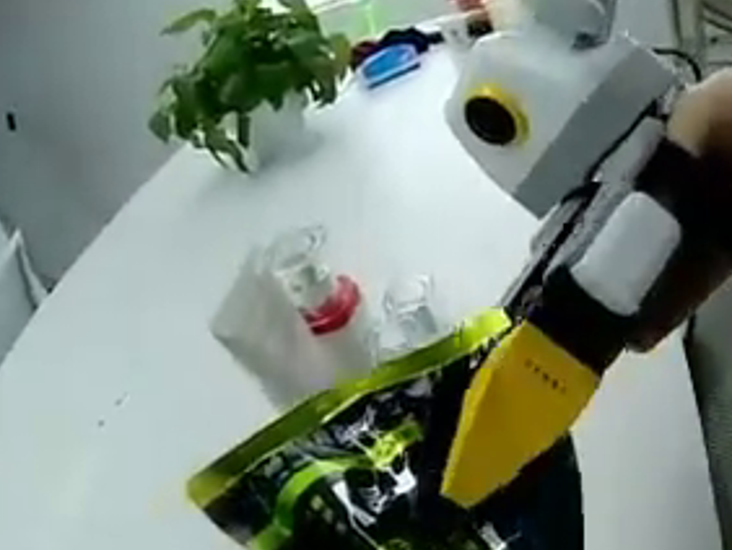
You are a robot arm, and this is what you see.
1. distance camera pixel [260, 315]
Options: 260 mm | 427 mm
260 mm
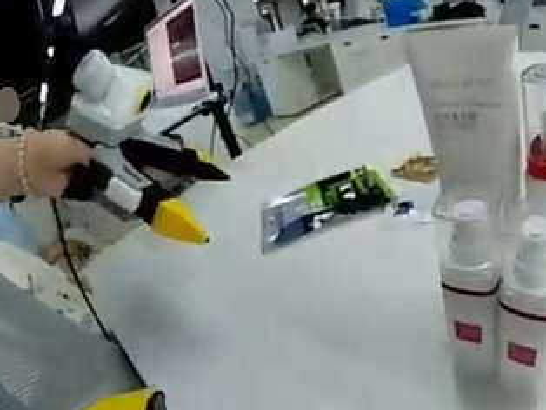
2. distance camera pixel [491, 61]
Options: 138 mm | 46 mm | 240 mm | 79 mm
138 mm
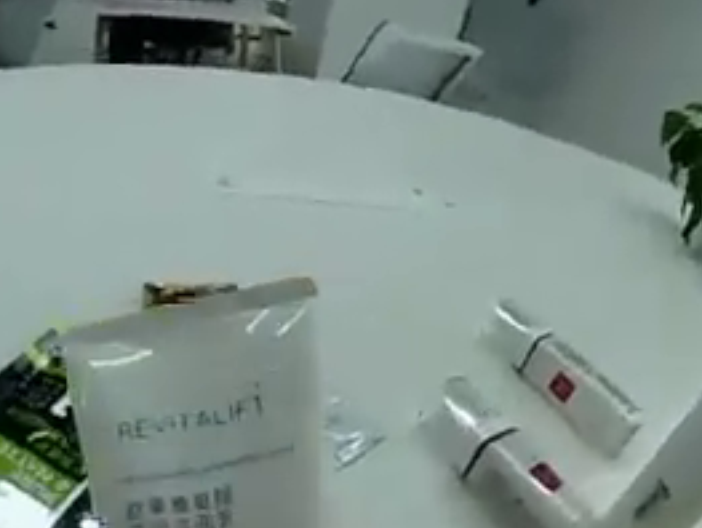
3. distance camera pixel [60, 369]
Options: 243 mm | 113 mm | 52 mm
243 mm
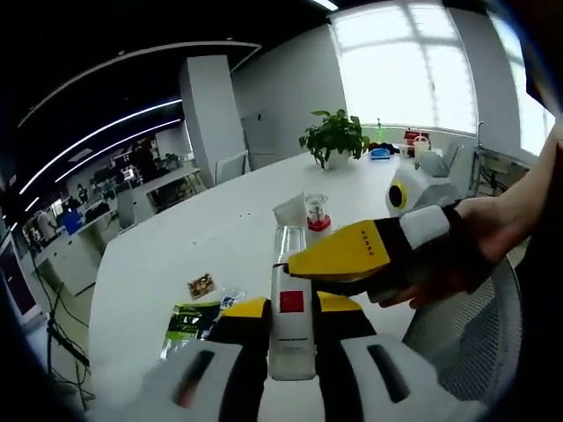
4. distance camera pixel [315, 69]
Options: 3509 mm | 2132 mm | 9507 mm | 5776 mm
2132 mm
